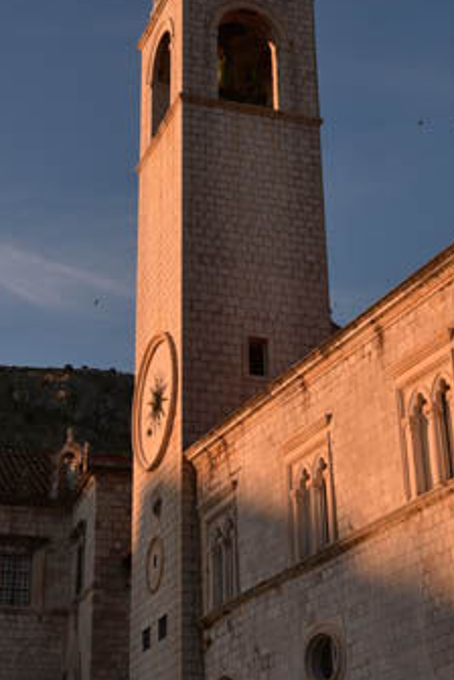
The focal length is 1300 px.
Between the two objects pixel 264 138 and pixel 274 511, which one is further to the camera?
pixel 264 138

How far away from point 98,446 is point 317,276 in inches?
2099

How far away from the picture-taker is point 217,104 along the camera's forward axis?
96.8ft

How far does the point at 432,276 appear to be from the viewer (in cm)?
1864

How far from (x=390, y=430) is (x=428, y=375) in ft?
3.94

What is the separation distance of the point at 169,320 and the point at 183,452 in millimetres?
3177

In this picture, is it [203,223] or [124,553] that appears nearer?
[203,223]

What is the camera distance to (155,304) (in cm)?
2918

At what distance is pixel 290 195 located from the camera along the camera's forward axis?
2927 centimetres

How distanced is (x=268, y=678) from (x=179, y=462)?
18.3ft

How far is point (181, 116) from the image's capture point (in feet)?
95.4

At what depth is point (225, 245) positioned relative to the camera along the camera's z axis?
28.2 metres

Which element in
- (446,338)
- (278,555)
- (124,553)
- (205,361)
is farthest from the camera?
(124,553)

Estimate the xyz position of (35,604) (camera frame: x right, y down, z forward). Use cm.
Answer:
(-525, 721, 3642)

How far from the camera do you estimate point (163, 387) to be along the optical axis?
27.9 meters

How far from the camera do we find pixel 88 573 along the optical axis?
34.6 meters

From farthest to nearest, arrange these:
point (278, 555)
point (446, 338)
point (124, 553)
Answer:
point (124, 553) → point (278, 555) → point (446, 338)

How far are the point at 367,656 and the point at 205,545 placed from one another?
692 centimetres

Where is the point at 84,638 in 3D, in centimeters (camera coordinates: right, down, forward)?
(-366, 761, 3409)

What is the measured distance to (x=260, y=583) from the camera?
22.5m

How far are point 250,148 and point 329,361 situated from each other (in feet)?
30.6

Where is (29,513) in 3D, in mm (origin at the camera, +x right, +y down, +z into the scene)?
(-5596, 4879, 37402)

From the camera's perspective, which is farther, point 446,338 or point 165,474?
point 165,474
